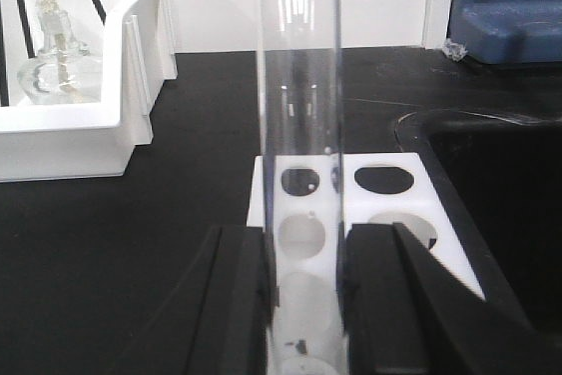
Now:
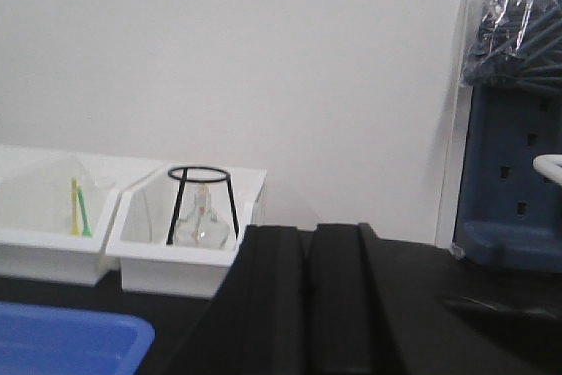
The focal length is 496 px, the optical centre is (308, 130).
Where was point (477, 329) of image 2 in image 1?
[494, 153]
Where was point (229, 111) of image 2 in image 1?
out of view
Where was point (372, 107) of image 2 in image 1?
out of view
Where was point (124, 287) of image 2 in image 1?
out of view
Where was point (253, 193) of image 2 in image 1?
[130, 0]
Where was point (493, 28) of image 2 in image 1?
out of view
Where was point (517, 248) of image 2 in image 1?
[542, 33]
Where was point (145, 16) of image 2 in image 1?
out of view
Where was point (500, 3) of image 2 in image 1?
out of view
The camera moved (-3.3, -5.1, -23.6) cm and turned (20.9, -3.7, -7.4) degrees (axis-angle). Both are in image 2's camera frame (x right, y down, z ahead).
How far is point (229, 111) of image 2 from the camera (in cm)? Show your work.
Match in image 1: out of view, so can't triangulate
Depth by eye ≈ 82.0 cm
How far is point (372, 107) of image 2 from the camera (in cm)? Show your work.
Match in image 1: out of view, so can't triangulate
Depth by eye ≈ 81.1 cm
